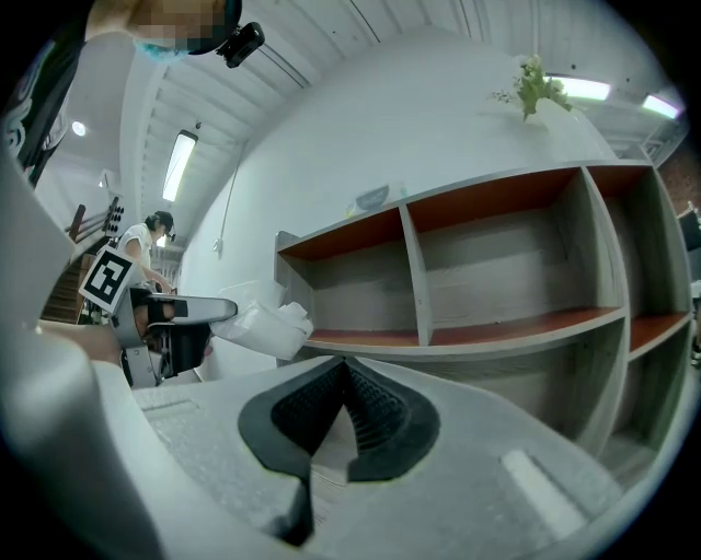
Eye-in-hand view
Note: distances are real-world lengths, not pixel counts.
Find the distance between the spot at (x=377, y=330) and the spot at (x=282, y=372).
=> approx. 30.3 cm
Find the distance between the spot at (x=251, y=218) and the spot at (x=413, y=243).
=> approx. 86.9 cm
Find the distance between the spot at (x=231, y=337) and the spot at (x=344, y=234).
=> approx. 25.6 cm
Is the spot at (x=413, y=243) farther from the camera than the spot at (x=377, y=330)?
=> no
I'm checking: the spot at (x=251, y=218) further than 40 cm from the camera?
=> yes
